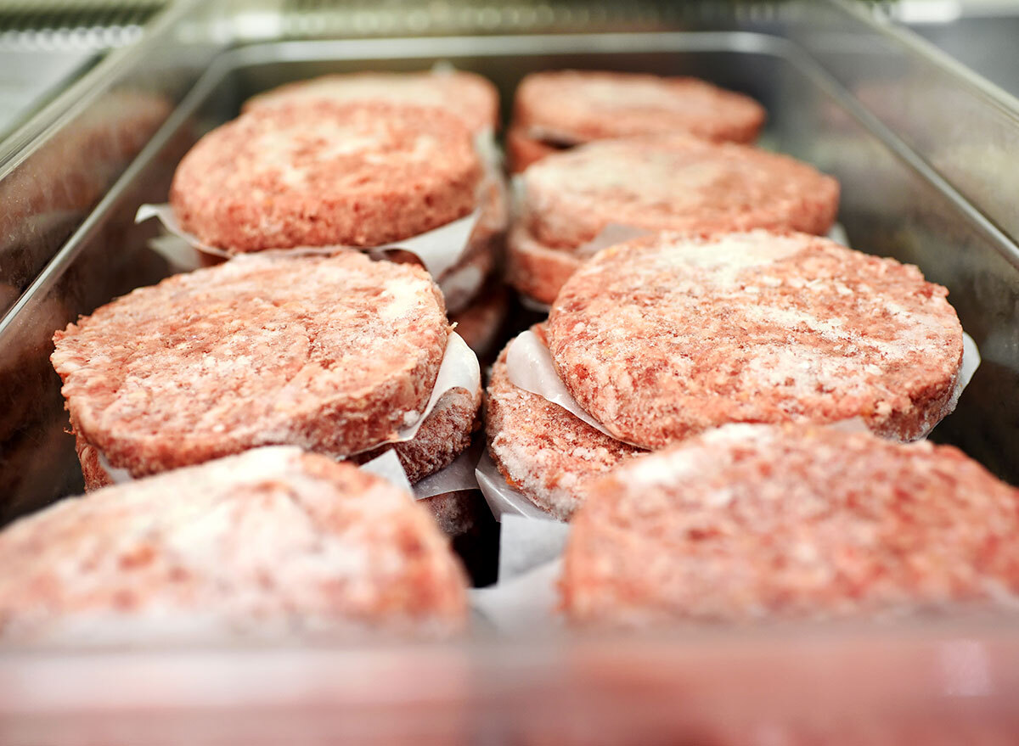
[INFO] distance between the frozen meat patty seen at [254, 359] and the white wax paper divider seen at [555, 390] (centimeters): 8.8
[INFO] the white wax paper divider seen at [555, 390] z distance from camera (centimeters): 36.4
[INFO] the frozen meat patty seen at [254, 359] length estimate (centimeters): 10.7
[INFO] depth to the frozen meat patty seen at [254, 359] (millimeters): 340
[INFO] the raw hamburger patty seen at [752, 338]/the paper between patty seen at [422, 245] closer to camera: raw hamburger patty
